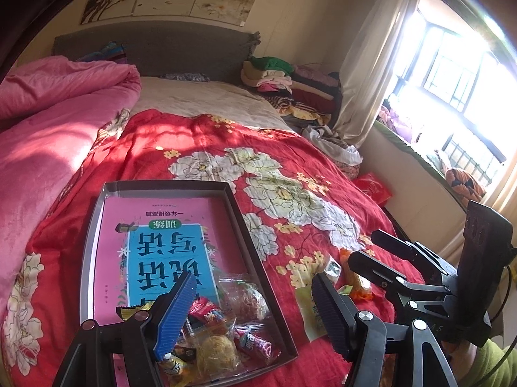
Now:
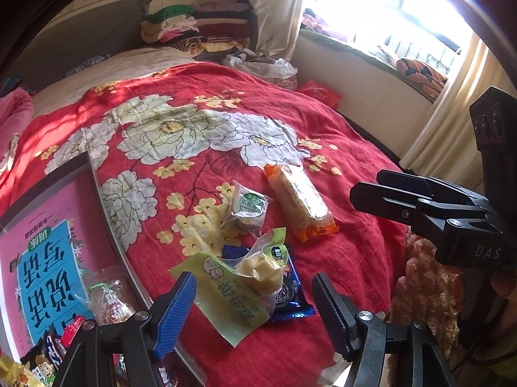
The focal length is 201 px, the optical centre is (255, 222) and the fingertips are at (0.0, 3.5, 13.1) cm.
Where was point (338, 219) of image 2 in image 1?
[373, 292]
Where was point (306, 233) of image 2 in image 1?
[356, 294]
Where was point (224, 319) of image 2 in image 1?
[308, 325]
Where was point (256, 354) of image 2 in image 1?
[317, 351]
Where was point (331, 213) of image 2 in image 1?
[371, 288]
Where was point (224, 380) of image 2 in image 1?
[297, 362]
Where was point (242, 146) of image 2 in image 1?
[331, 230]
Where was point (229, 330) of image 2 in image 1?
[310, 332]
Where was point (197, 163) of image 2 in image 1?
[304, 232]
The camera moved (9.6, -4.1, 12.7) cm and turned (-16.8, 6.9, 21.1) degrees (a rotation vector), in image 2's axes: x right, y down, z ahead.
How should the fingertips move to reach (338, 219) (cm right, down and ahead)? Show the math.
Match in image 1: (373, 292)
Lens distortion: too large to triangulate
Depth by eye ~ 21.6 cm
Right of the camera ~ 9.5 cm
Down from the camera ~ -0.4 cm
Offset = (right, down, depth) - fingertips = (9.5, -0.4, 21.6) - (0.0, 3.5, 13.1) = (9.5, -3.9, 8.5) cm
Between the fingers? no
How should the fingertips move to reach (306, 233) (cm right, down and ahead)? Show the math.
Match in image 1: (356, 294)
Lens distortion: too large to triangulate
Depth by eye ~ 19.4 cm
Right of the camera = (x - centre x) * depth / focal length = (306 - 255) * 19.4 / 201 = 4.9 cm
Down from the camera = (y - centre y) * depth / focal length = (233 - 222) * 19.4 / 201 = 1.1 cm
Offset = (right, down, depth) - fingertips = (4.9, 1.1, 19.4) - (0.0, 3.5, 13.1) = (4.9, -2.4, 6.3) cm
Between the fingers? no
